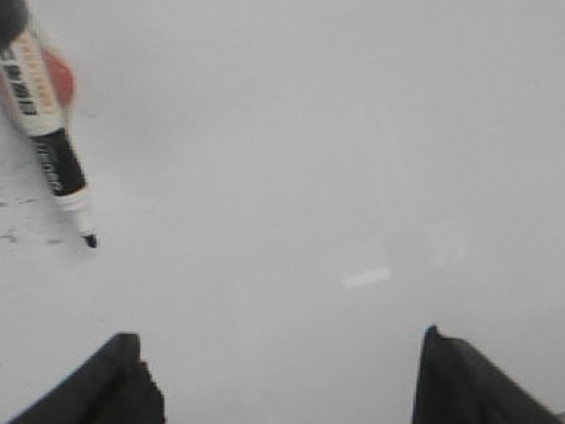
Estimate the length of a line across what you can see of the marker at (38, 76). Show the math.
Actual span ≈ 2.5 cm
Endpoints: (5, 93), (63, 64)
Span in the image = √((63 - 5)² + (93 - 64)²) = 65 px
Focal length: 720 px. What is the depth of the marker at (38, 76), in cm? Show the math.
Distance from the camera = focal length · actual span / span in the image = 720 · 2.5 / 65 = 27.7 cm
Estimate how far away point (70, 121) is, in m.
0.309
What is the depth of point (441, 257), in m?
0.387
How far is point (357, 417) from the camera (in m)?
0.423
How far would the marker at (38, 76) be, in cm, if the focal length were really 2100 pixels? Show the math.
Distance from the camera = focal length · actual span / span in the image = 2100 · 2.5 / 65 = 80.8 cm
